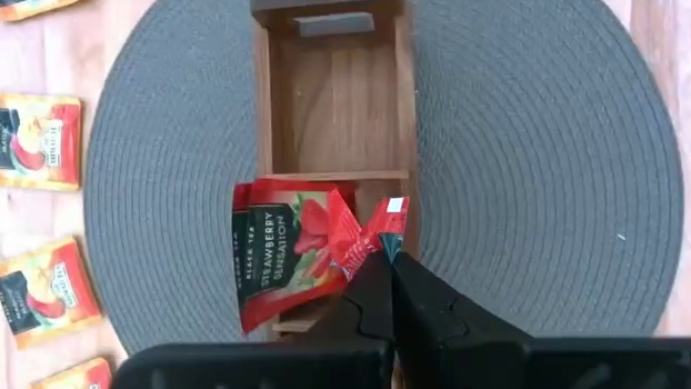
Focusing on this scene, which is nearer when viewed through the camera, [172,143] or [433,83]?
[433,83]

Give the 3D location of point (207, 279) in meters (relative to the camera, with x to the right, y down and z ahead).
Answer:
(-0.094, 0.058, 0.245)

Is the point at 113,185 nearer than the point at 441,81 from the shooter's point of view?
No

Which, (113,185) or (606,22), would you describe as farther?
(113,185)

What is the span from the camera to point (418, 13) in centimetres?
21.8

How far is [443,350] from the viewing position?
58mm

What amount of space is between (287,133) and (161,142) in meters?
0.104

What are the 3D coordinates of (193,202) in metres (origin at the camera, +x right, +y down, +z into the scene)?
(-0.102, 0.006, 0.244)

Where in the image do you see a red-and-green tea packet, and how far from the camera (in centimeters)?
[292, 261], 14.1 centimeters

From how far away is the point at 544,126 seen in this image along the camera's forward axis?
21.0cm

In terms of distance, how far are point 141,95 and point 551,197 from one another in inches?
10.75

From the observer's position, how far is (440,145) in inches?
8.62

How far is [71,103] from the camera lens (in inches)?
9.97

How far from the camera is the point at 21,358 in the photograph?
0.268 metres

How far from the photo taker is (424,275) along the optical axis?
86 millimetres

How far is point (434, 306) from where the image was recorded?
7.0 centimetres

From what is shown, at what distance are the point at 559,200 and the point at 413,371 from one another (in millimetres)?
177

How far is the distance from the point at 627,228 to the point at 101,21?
363mm
